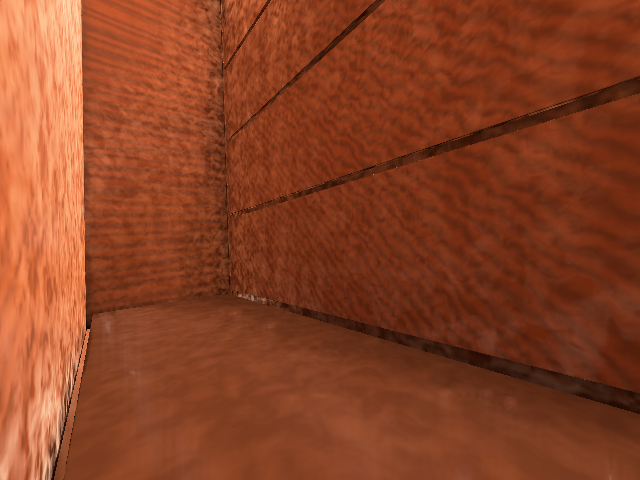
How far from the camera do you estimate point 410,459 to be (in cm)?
25.8

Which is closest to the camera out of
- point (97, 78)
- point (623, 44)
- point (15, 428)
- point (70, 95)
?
point (15, 428)

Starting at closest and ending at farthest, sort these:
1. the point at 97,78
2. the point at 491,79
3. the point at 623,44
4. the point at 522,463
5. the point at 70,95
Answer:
the point at 522,463, the point at 623,44, the point at 491,79, the point at 70,95, the point at 97,78

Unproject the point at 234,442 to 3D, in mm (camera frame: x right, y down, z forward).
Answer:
(-99, 234, 292)

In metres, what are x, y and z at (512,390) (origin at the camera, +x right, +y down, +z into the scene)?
(0.281, 0.220, 0.369)

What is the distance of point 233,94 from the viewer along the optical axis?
126.5 cm

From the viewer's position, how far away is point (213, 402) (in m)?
0.37

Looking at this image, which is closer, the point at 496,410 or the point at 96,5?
the point at 496,410

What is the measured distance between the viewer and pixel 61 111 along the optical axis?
1.501ft

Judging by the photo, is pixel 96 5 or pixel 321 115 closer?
pixel 321 115

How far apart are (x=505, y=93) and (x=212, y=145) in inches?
51.23

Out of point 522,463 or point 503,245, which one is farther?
point 503,245

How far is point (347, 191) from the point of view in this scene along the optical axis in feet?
2.25

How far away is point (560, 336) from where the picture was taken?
1.214ft

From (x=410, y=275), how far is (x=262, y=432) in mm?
393

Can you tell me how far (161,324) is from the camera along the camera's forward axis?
797mm

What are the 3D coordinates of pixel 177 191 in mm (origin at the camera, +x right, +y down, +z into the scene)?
(-690, -235, 1222)

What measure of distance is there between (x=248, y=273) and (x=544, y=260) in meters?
1.03

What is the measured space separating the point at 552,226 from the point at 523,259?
0.202 feet

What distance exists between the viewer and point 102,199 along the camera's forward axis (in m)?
1.04

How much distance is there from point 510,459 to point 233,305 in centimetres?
95.0

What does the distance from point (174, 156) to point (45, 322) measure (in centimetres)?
111.1

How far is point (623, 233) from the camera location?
1.063ft
